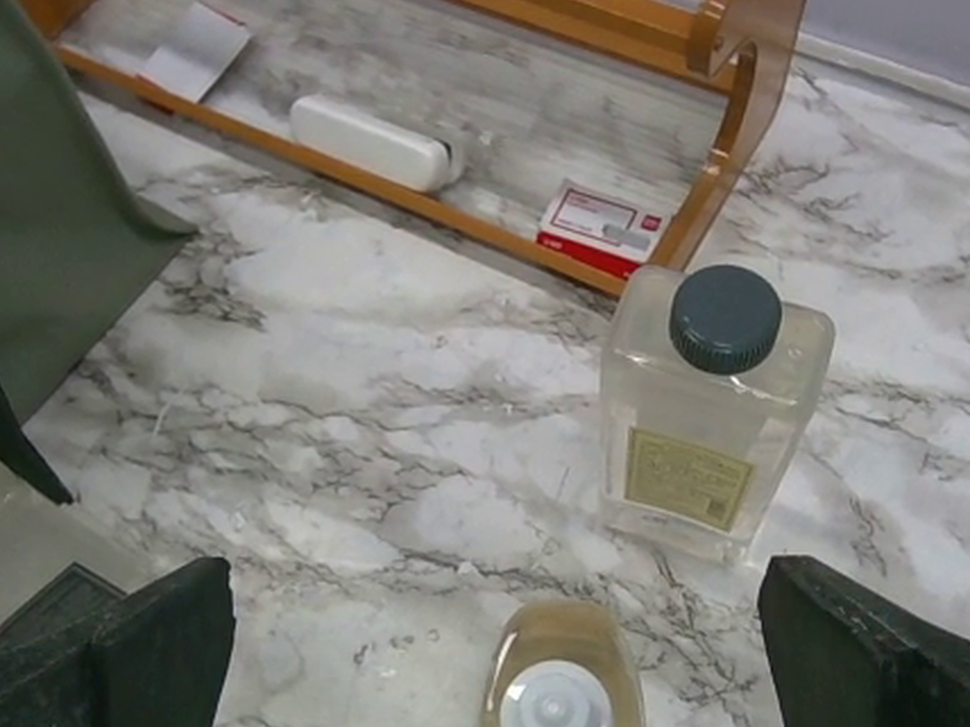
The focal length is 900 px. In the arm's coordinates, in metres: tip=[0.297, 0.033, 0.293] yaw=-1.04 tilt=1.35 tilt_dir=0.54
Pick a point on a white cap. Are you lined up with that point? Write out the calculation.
White cap: pixel (558, 719)
Going straight down, the gripper lands at: (530, 696)
Error right in the image: about 0.007 m
Error up in the image: about -0.006 m
Image right, in the arm's axes = (cos(yaw), sin(yaw)) = (cos(-1.04), sin(-1.04)) = (0.506, -0.862)
Image up, in the arm's axes = (-sin(yaw), cos(yaw)) = (0.862, 0.506)
Move = error right * image right + error up * image up = 0.007 * (0.506, -0.862) + (-0.006) * (0.862, 0.506) = (-0.002, -0.009) m
Target = tip + move = (0.297, 0.033) + (-0.002, -0.009) = (0.295, 0.024) m
Length of the move = sqrt((-0.002)^2 + (-0.009)^2) = 0.009 m
Lined up (within 0.02 m)? 0.009 < 0.02, so yes
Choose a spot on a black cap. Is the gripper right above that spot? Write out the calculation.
Black cap: pixel (724, 309)
Going straight down, the gripper lands at: (530, 696)
Error right in the image: about 0.065 m
Error up in the image: about 0.122 m
Image right, in the arm's axes = (cos(yaw), sin(yaw)) = (cos(-1.04), sin(-1.04)) = (0.506, -0.862)
Image up, in the arm's axes = (-sin(yaw), cos(yaw)) = (0.862, 0.506)
Move = error right * image right + error up * image up = 0.065 * (0.506, -0.862) + 0.122 * (0.862, 0.506) = (0.138, 0.006) m
Target = tip + move = (0.297, 0.033) + (0.138, 0.006) = (0.435, 0.039) m
Length of the move = sqrt(0.138^2 + 0.006^2) = 0.138 m
Lined up (within 0.02 m)? 0.138 >= 0.02, so no
